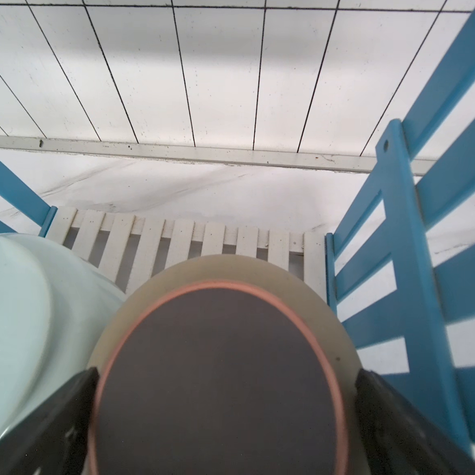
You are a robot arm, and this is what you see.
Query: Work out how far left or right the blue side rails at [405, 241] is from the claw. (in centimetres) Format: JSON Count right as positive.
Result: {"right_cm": 8.3}
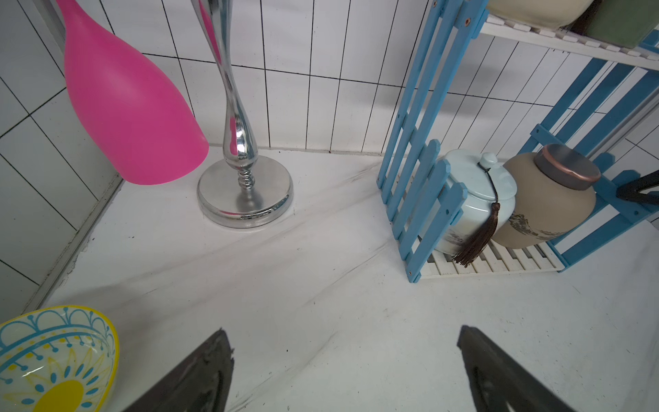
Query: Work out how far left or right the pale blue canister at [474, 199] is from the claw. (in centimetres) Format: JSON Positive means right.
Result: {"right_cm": 16.3}
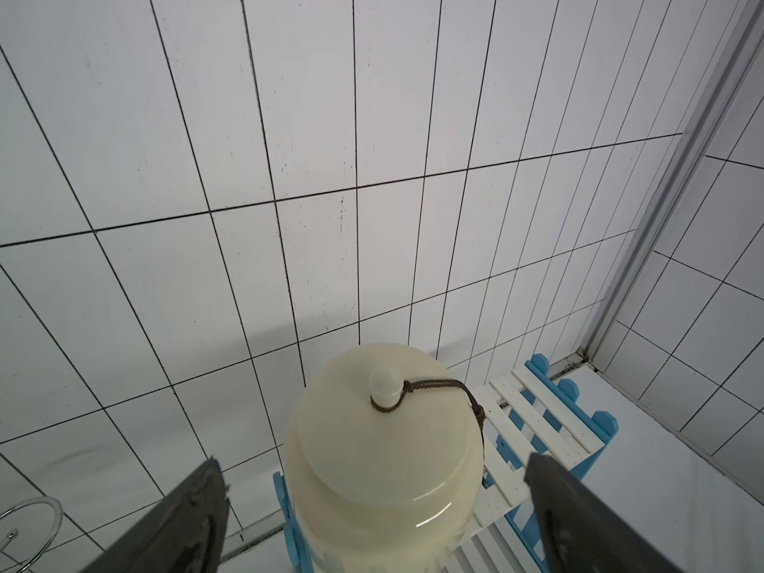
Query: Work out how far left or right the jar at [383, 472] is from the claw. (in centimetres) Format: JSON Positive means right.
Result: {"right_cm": 0.7}
